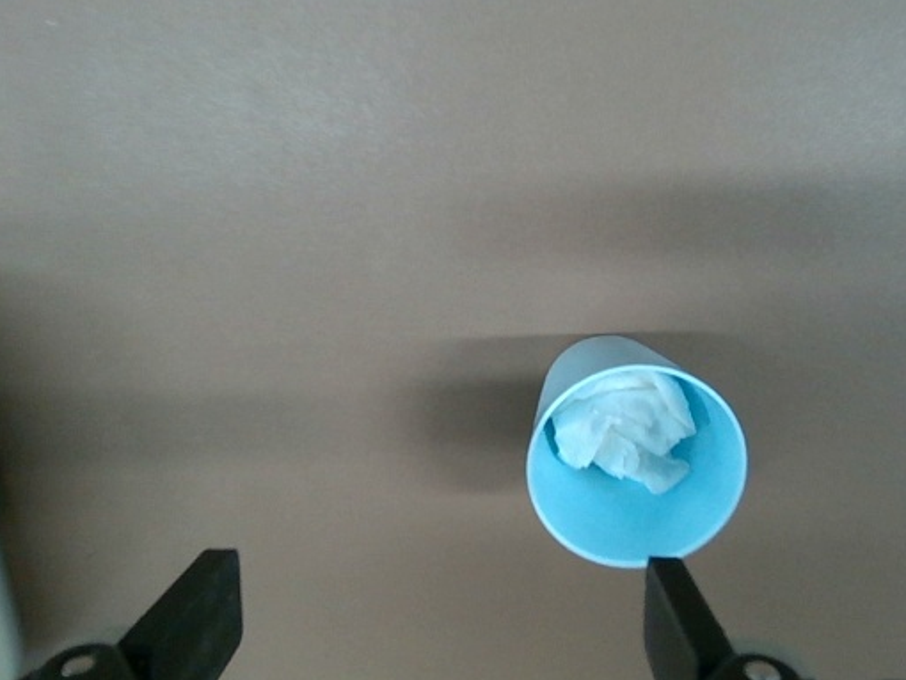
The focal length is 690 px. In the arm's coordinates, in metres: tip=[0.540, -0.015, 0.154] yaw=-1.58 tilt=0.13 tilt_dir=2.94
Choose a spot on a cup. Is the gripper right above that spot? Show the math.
Cup: pixel (617, 524)
Where the gripper would land: (472, 392)
Offset right in the picture ~ 0.059 m
Offset up in the picture ~ -0.039 m
Picture right, in the arm's axes = (cos(yaw), sin(yaw)) = (cos(-1.58), sin(-1.58)) = (-0.009, -1.000)
Picture up, in the arm's axes = (-sin(yaw), cos(yaw)) = (1.000, -0.009)
Move = offset right * picture right + offset up * picture up = 0.059 * (-0.009, -1.000) + (-0.039) * (1.000, -0.009) = (-0.040, -0.059) m
Goal = tip + move = (0.540, -0.015) + (-0.040, -0.059) = (0.500, -0.074) m
Length of the move = sqrt((-0.040)**2 + (-0.059)**2) = 0.071 m
Lined up (within 0.02 m)? 0.071 >= 0.02, so no
